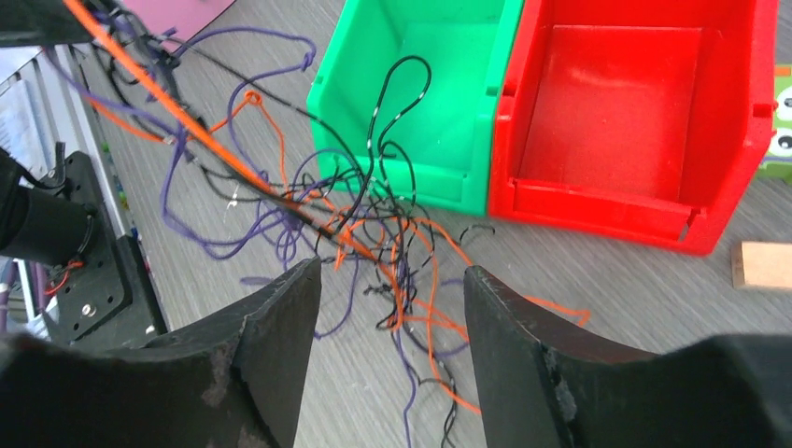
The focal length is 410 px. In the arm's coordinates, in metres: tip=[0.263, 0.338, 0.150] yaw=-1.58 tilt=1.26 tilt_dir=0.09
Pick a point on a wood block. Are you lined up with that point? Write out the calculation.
Wood block: pixel (760, 259)
Going straight down, the gripper lands at: (451, 319)
Offset right in the picture ≈ 0.173 m
Offset up in the picture ≈ 0.024 m
Picture right, in the arm's axes = (cos(yaw), sin(yaw)) = (cos(-1.58), sin(-1.58)) = (-0.009, -1.000)
Picture up, in the arm's axes = (-sin(yaw), cos(yaw)) = (1.000, -0.009)
Move = offset right * picture right + offset up * picture up = 0.173 * (-0.009, -1.000) + 0.024 * (1.000, -0.009) = (0.022, -0.173) m
Target = tip + move = (0.263, 0.338) + (0.022, -0.173) = (0.285, 0.165) m
Distance to move = sqrt(0.022^2 + (-0.173)^2) = 0.174 m
Lined up (within 0.02 m)? 0.174 >= 0.02, so no
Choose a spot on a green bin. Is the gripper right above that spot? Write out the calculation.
Green bin: pixel (458, 33)
Going straight down, the gripper lands at: (451, 319)
Offset right in the picture ≈ 0.018 m
Offset up in the picture ≈ 0.232 m
Picture right, in the arm's axes = (cos(yaw), sin(yaw)) = (cos(-1.58), sin(-1.58)) = (-0.009, -1.000)
Picture up, in the arm's axes = (-sin(yaw), cos(yaw)) = (1.000, -0.009)
Move = offset right * picture right + offset up * picture up = 0.018 * (-0.009, -1.000) + 0.232 * (1.000, -0.009) = (0.232, -0.020) m
Target = tip + move = (0.263, 0.338) + (0.232, -0.020) = (0.495, 0.318) m
Distance to move = sqrt(0.232^2 + (-0.020)^2) = 0.233 m
Lined up (within 0.02 m)? 0.233 >= 0.02, so no
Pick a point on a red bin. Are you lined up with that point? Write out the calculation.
Red bin: pixel (630, 139)
Going straight down, the gripper lands at: (451, 319)
Offset right in the picture ≈ 0.127 m
Offset up in the picture ≈ 0.113 m
Picture right, in the arm's axes = (cos(yaw), sin(yaw)) = (cos(-1.58), sin(-1.58)) = (-0.009, -1.000)
Picture up, in the arm's axes = (-sin(yaw), cos(yaw)) = (1.000, -0.009)
Move = offset right * picture right + offset up * picture up = 0.127 * (-0.009, -1.000) + 0.113 * (1.000, -0.009) = (0.112, -0.128) m
Target = tip + move = (0.263, 0.338) + (0.112, -0.128) = (0.375, 0.210) m
Distance to move = sqrt(0.112^2 + (-0.128)^2) = 0.170 m
Lined up (within 0.02 m)? 0.170 >= 0.02, so no
